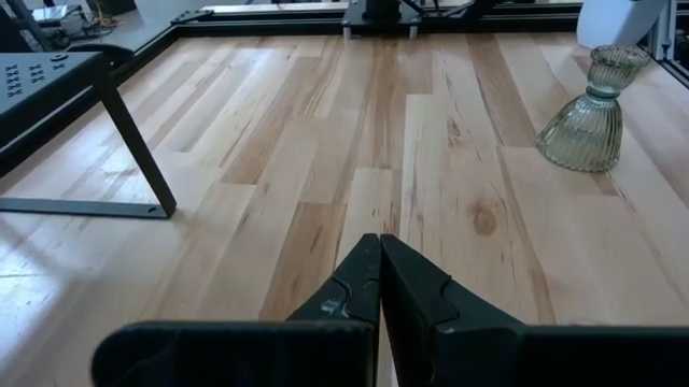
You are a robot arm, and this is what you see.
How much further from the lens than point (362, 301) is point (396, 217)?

about 21.5 cm

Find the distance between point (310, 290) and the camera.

about 23.8 cm

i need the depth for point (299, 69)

about 49.8 cm

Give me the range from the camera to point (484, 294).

about 22.6 cm

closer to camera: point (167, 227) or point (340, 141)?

point (167, 227)

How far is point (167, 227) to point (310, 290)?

about 14.3 cm

